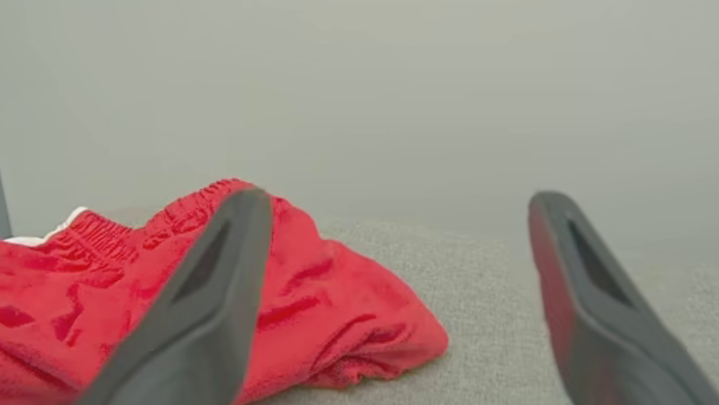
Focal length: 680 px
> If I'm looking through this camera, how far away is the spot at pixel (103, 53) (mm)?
About 815 millimetres.
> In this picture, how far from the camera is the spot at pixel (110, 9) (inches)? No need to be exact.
About 31 inches.
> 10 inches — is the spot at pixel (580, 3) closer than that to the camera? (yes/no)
No.
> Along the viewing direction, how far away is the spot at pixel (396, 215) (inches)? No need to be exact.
About 32 inches.
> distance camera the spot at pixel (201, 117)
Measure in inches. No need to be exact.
About 32 inches.
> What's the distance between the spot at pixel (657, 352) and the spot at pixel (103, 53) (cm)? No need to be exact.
About 83 centimetres.
